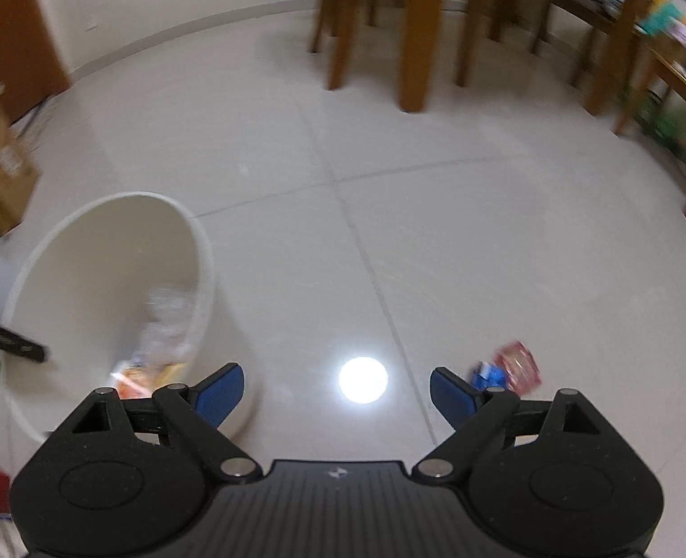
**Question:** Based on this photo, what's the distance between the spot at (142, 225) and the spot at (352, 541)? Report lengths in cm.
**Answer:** 34.8 centimetres

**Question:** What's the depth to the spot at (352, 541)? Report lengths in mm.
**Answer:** 38 millimetres

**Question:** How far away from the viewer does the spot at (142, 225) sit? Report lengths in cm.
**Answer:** 29.9 centimetres

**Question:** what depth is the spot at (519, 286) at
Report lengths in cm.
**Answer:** 52.0 centimetres

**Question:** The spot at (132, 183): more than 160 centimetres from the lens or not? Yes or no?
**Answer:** No

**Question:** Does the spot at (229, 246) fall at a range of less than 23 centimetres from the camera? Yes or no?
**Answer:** No

